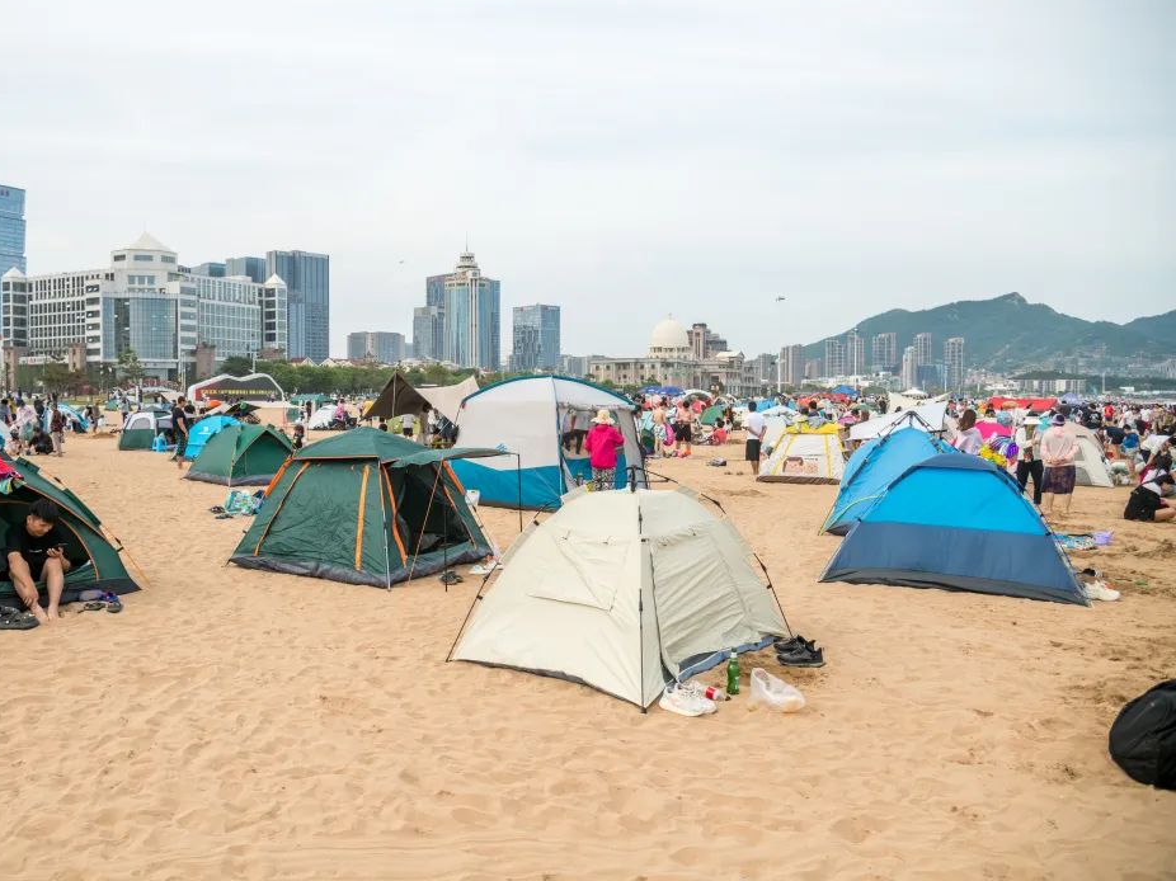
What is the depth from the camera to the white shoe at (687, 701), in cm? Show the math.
Opposite edges: (661, 694), (717, 708)
True size across the view ≈ 40.1 cm
Size in the image = sqrt((717 - 661)^2 + (708 - 694)^2) = 58 px
Focal length ≈ 830 px
Distance = focal length * true size / size in the image = 830 * 40.1 / 58 = 573.8 cm
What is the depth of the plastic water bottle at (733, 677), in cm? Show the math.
Opposite edges: (734, 653), (733, 696)
True size across the view ≈ 32.0 cm
Size in the image = sqrt((734 - 733)^2 + (696 - 653)^2) = 43 px
Distance = focal length * true size / size in the image = 830 * 32.0 / 43 = 617.7 cm
